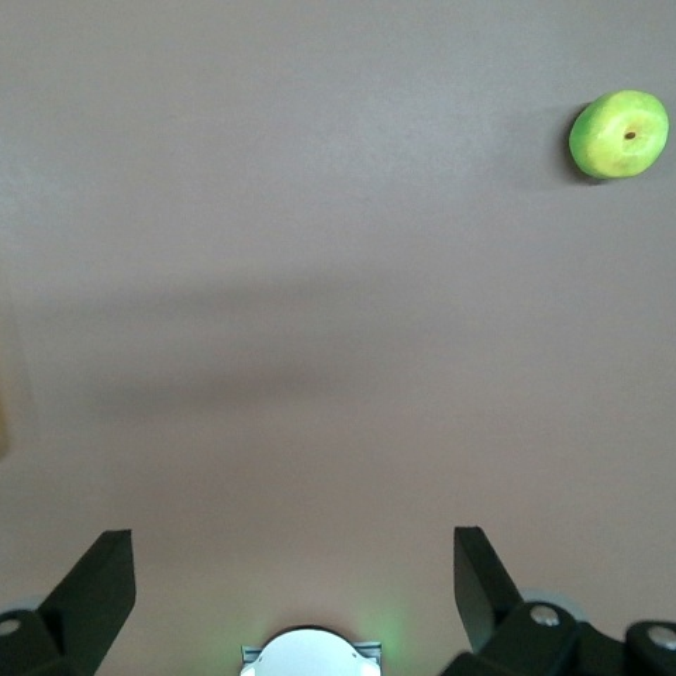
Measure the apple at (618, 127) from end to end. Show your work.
Actual size: about 7.8 cm
Endpoints: (618, 90), (618, 178)
Size in the image = 178 - 90 = 88 px
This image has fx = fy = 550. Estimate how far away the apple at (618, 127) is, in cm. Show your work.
Depth = focal length * actual size / size in the image = 550 * 7.8 / 88 = 48.8 cm
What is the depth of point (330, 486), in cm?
66.4
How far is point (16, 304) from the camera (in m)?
0.615
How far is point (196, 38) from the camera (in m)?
0.542
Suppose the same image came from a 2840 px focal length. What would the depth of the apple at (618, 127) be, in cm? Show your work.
Depth = focal length * actual size / size in the image = 2840 * 7.8 / 88 = 251.7 cm
